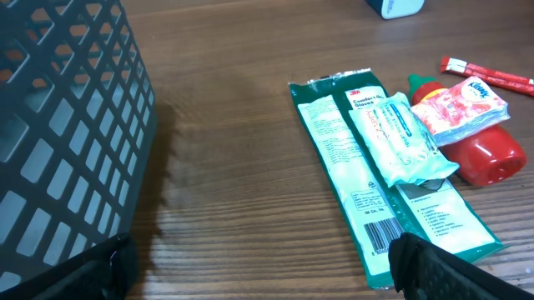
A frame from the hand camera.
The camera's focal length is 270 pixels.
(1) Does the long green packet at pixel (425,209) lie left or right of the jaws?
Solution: Right.
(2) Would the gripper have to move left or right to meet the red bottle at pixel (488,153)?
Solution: Right.
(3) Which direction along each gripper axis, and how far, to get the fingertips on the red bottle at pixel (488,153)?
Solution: 22.5 cm to the right, then 5.0 cm down, then 17.4 cm forward.
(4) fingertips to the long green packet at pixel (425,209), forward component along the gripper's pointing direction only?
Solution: 15.6 cm.
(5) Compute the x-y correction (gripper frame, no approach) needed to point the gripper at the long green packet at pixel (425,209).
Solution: 16.7 cm to the right, then 10.8 cm down.
